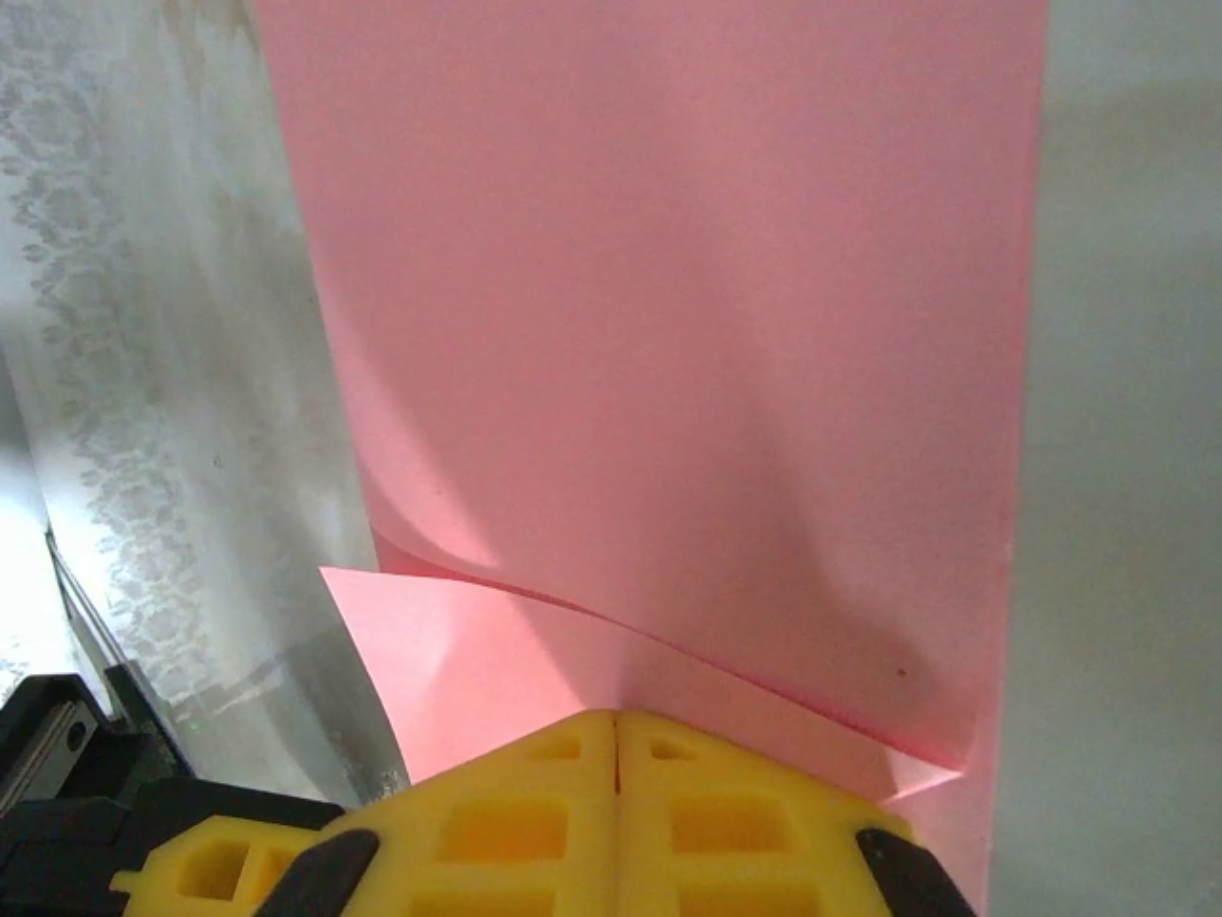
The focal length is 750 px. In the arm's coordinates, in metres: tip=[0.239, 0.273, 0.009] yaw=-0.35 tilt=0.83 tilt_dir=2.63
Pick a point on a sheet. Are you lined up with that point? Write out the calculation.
Sheet: pixel (669, 325)
Spot straight below the gripper: (629, 742)
Offset right in the picture: about 0.005 m
Offset up in the picture: about 0.053 m
Picture right, in the arm's axes = (cos(yaw), sin(yaw)) = (cos(-0.35), sin(-0.35)) = (0.939, -0.343)
Picture up, in the arm's axes = (-sin(yaw), cos(yaw)) = (0.343, 0.939)
Move = offset right * picture right + offset up * picture up = 0.005 * (0.939, -0.343) + 0.053 * (0.343, 0.939) = (0.023, 0.048) m
New position = tip + move = (0.239, 0.273) + (0.023, 0.048) = (0.262, 0.321) m
Length of the move = sqrt(0.023^2 + 0.048^2) = 0.053 m
Lined up (within 0.02 m)? 0.053 >= 0.02, so no
